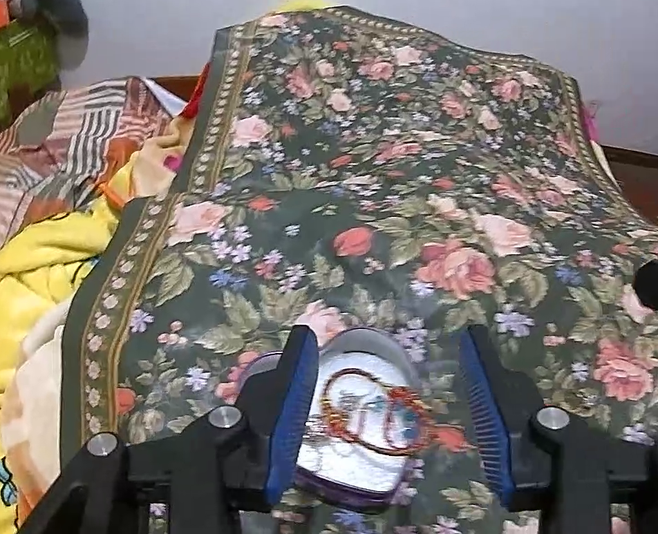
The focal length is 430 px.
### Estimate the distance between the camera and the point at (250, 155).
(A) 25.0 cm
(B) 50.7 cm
B

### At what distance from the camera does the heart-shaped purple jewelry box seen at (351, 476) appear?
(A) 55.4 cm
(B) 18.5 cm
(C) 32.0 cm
B

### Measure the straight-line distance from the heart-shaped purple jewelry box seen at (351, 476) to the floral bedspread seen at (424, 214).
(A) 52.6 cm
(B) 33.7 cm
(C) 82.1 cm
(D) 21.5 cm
D

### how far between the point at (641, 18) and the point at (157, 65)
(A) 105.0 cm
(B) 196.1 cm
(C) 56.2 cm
B

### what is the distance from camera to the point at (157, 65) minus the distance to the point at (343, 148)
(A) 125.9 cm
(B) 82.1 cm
B

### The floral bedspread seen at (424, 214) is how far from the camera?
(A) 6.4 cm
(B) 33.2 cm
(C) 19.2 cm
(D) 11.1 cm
B

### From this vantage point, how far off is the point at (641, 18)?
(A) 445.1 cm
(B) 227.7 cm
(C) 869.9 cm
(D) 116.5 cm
D

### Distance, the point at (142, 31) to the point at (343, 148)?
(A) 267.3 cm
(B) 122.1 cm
B

